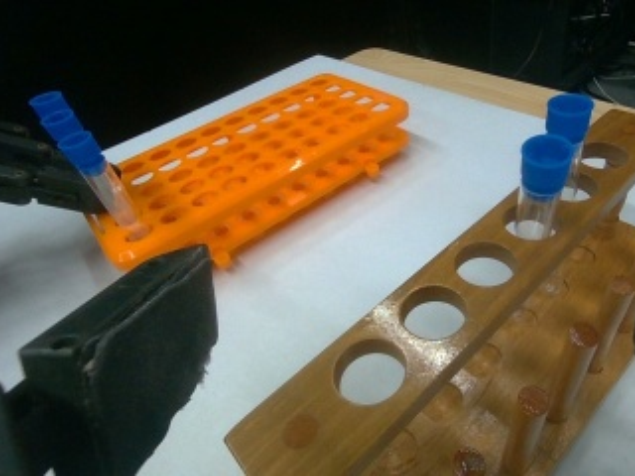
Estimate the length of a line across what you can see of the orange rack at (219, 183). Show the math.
True size ≈ 23.8 cm
Edge pixels: (102, 247), (407, 109)
Size in the image = √((407 − 102)² + (247 − 109)²) = 335 px
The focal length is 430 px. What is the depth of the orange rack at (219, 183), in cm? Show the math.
Distance from the camera = focal length × true size / size in the image = 430 × 23.8 / 335 = 30.5 cm
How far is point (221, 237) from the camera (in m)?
0.298
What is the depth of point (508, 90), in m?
0.492
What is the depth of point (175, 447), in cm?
21.4
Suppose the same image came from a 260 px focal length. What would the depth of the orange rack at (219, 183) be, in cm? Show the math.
Distance from the camera = focal length × true size / size in the image = 260 × 23.8 / 335 = 18.5 cm
